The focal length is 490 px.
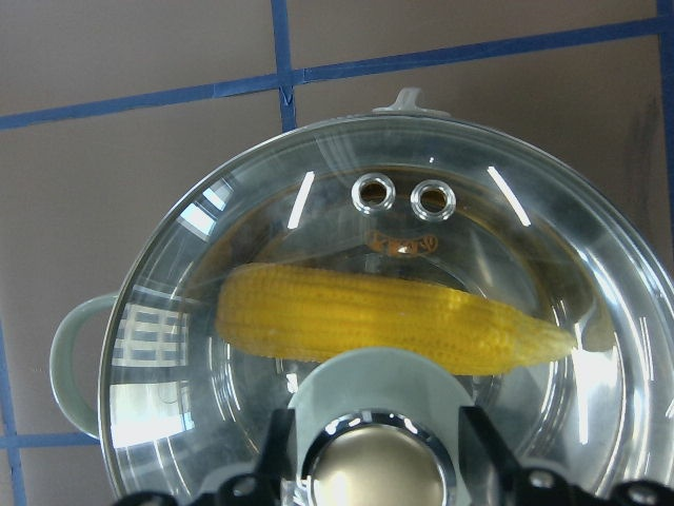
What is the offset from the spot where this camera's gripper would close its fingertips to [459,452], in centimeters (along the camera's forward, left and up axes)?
(-1.3, -2.4, -0.1)

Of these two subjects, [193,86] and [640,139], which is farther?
[193,86]

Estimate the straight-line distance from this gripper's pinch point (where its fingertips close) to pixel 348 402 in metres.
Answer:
0.02

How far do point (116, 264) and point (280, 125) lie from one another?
0.507ft

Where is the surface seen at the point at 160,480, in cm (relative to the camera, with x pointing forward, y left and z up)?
(22.0, 8.3, -10.4)

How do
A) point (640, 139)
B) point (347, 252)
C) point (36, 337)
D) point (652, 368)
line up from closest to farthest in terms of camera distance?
point (652, 368)
point (347, 252)
point (640, 139)
point (36, 337)

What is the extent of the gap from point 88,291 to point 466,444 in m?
0.31

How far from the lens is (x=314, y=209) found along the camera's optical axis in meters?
0.23

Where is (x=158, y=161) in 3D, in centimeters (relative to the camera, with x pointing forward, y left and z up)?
(34.1, 13.0, 6.2)

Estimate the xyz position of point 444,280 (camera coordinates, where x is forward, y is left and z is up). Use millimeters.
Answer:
(270, -56, -17)

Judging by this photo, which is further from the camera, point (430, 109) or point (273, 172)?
point (430, 109)

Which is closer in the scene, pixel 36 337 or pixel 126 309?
pixel 126 309

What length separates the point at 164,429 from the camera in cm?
22.6

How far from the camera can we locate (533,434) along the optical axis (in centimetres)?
27.4

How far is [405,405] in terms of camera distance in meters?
0.15

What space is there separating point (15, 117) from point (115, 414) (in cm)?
26.1

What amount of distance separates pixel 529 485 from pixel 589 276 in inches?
4.64

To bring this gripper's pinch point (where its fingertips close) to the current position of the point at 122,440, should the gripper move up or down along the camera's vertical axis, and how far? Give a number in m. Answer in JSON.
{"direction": "down", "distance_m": 0.023}

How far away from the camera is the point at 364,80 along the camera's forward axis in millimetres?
320

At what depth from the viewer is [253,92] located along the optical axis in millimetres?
330

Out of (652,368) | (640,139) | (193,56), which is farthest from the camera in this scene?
(193,56)

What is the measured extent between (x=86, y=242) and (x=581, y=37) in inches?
14.21

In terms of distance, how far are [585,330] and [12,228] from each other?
1.264 feet

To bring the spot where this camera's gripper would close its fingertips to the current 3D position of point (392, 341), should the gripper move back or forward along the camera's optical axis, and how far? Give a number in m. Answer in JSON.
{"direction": "forward", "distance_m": 0.073}

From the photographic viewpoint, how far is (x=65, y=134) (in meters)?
0.35

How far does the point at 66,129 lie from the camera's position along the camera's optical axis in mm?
348

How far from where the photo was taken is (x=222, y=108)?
0.33 m
